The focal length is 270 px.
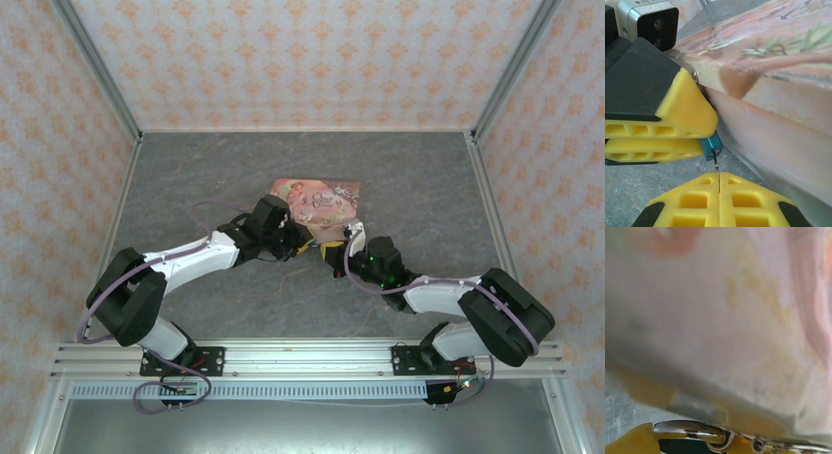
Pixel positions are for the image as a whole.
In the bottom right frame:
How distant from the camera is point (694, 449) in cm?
8.0

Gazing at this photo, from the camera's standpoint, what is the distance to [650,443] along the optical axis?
7.6 centimetres

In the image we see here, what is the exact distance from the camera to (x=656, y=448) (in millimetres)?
73

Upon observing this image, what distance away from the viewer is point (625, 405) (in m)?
0.194

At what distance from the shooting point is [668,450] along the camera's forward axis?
72 millimetres

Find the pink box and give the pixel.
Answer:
(748,315)
